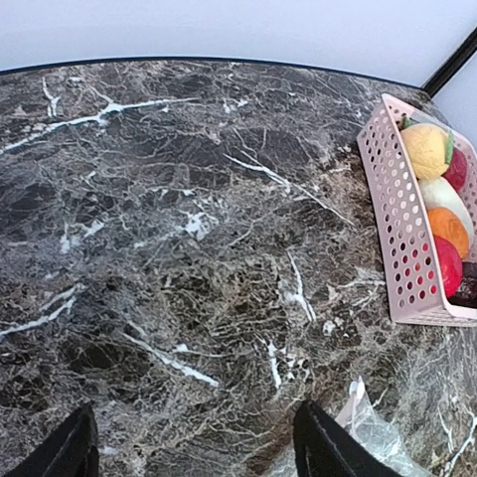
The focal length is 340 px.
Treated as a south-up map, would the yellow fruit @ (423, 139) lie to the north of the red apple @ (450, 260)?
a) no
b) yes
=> a
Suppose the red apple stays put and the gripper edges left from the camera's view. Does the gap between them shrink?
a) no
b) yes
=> a
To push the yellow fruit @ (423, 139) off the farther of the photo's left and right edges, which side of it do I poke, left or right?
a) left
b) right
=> b
